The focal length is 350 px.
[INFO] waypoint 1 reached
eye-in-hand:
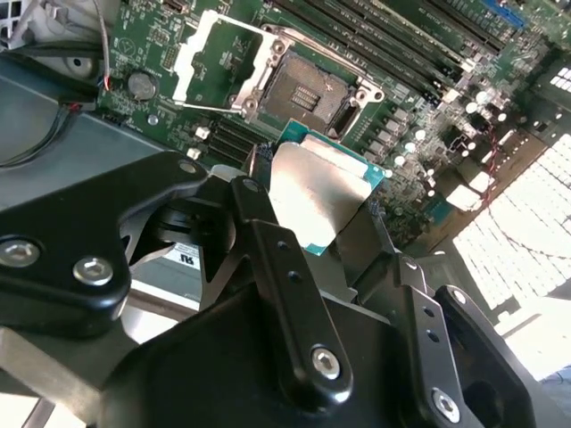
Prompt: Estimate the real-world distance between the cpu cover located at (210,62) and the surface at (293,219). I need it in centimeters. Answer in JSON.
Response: {"estimate_cm": 16.2}

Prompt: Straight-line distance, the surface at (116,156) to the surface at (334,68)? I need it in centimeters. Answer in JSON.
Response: {"estimate_cm": 17.2}

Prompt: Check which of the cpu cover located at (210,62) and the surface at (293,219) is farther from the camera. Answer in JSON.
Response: {"estimate": "cpu cover located at (210,62)"}

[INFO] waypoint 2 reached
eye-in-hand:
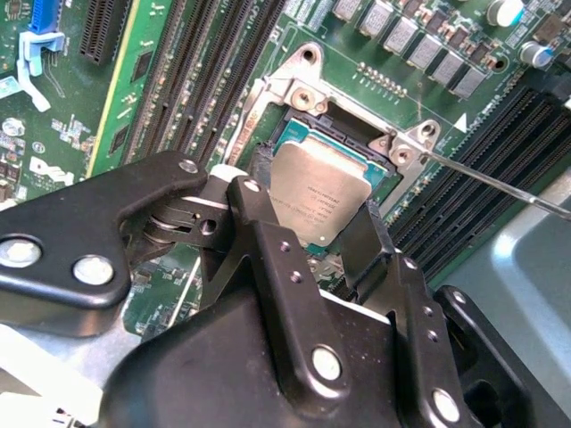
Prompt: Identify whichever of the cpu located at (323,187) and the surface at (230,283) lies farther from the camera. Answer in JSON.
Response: {"estimate": "cpu located at (323,187)"}

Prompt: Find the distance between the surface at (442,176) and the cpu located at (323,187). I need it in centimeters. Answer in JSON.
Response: {"estimate_cm": 5.1}

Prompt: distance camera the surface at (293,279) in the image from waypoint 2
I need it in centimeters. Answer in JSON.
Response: {"estimate_cm": 7.7}

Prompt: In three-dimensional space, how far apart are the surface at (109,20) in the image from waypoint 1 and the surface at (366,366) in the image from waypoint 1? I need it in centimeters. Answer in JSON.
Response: {"estimate_cm": 28.7}

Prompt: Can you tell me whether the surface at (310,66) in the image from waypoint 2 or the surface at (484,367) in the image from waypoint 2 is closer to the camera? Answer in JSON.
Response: {"estimate": "surface at (484,367) in the image from waypoint 2"}

